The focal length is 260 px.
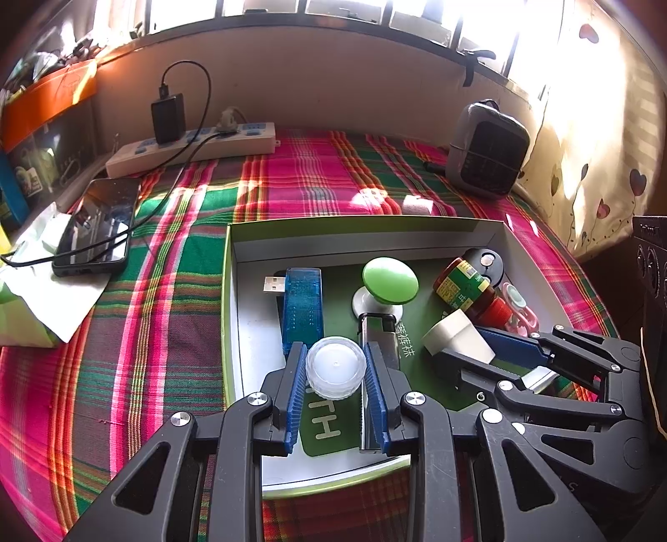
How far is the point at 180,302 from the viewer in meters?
0.146

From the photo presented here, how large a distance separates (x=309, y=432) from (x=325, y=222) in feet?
0.413

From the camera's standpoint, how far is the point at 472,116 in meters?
0.245

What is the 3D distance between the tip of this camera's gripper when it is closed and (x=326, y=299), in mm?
43

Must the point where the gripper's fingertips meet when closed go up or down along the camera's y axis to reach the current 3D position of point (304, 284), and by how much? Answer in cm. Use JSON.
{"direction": "up", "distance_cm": 3.4}

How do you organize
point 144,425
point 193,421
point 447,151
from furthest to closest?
1. point 447,151
2. point 144,425
3. point 193,421

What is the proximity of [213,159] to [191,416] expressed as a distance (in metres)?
0.316

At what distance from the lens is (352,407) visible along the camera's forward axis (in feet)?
0.403

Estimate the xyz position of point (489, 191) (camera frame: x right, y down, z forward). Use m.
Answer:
(0.228, -0.133, 0.307)

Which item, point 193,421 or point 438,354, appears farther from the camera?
point 438,354

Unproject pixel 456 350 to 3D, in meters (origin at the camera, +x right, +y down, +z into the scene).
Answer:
(0.070, 0.038, 0.131)

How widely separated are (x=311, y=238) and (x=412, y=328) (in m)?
0.090

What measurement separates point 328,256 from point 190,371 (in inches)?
4.73

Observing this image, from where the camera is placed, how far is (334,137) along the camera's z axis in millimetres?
375

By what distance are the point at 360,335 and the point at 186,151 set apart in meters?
0.309

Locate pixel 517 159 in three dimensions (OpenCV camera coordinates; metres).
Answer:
(0.262, -0.176, 0.263)

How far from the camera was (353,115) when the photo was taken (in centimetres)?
38.9

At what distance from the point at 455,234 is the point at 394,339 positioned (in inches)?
4.79

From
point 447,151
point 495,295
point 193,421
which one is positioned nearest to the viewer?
point 193,421

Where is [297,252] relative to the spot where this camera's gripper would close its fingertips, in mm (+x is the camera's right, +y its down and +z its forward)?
(-24, -56, 46)

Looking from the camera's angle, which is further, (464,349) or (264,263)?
(264,263)

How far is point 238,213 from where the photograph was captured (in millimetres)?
206

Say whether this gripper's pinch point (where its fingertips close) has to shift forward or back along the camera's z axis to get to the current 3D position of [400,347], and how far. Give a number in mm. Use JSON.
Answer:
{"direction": "forward", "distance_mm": 20}

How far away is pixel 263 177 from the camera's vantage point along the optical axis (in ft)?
0.840

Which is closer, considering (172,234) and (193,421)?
(193,421)

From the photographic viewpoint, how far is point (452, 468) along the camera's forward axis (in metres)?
0.047

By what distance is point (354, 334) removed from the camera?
152 millimetres
